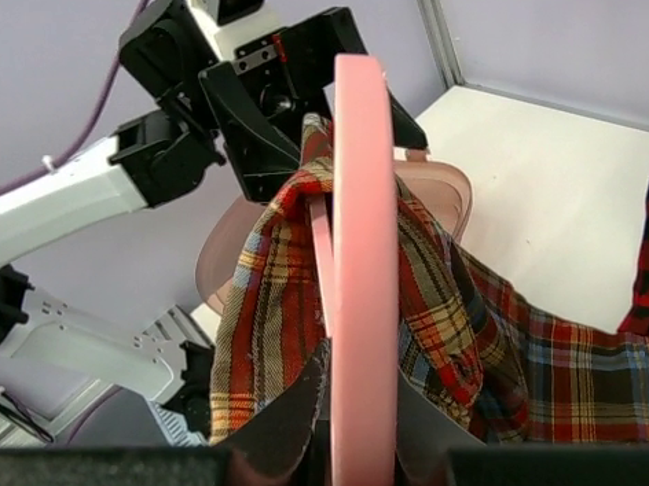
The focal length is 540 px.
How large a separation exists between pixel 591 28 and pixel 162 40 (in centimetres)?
68.2

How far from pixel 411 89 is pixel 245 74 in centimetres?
78.7

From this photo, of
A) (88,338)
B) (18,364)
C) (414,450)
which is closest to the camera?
(414,450)

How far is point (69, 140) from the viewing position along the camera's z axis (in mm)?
795

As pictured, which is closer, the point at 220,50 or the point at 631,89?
the point at 220,50

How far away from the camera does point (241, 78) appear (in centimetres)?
39.9

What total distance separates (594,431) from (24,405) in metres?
0.875

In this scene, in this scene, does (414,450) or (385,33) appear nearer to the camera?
(414,450)

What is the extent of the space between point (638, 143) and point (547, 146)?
13.8cm

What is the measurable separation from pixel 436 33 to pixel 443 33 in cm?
1.4

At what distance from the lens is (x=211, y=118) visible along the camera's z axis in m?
0.465

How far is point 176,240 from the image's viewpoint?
953mm

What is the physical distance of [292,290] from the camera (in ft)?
0.700

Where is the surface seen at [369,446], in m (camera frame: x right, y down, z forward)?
(0.006, 0.029, 0.076)

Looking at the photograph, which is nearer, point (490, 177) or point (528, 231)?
point (528, 231)

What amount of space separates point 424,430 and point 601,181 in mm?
825

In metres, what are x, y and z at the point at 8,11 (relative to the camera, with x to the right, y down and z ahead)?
(-0.388, -0.285, 0.700)

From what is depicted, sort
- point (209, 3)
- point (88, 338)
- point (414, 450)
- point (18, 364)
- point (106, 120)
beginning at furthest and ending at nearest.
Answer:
point (18, 364)
point (106, 120)
point (88, 338)
point (209, 3)
point (414, 450)

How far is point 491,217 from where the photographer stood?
32.87 inches

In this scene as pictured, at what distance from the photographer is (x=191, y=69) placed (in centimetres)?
43.5

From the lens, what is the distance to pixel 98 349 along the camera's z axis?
23.34 inches

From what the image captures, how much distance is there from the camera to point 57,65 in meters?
0.750

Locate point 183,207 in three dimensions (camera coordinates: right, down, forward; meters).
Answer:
(-0.237, -0.058, 0.933)
